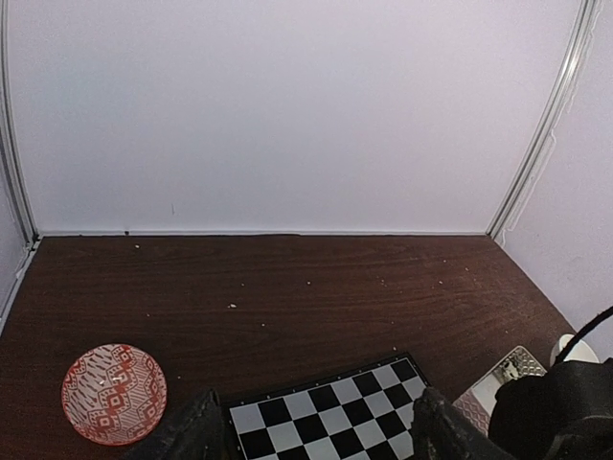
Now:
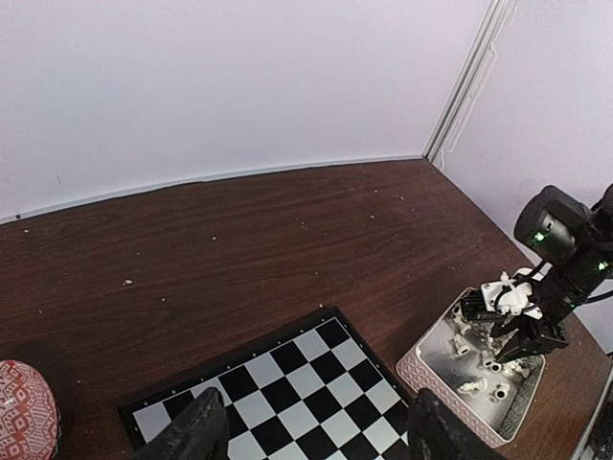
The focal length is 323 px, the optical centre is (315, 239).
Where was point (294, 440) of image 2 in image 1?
[364, 449]
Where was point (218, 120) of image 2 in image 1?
[319, 184]
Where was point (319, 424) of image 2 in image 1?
[386, 439]
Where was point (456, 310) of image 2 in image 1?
[506, 365]
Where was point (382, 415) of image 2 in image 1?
hidden
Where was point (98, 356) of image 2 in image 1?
[200, 360]
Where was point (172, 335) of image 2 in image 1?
[269, 354]
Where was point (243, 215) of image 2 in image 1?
[333, 267]
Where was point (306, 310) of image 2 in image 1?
[383, 350]
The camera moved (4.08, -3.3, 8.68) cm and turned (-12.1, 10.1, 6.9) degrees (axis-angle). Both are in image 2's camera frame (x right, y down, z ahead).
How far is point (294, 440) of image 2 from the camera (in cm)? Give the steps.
In image 1: (364, 449)
Lens distortion: too large to triangulate
Depth: about 27.0 cm
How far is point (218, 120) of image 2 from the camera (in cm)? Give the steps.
In image 1: (319, 184)
Lens distortion: too large to triangulate
Depth: about 50.0 cm
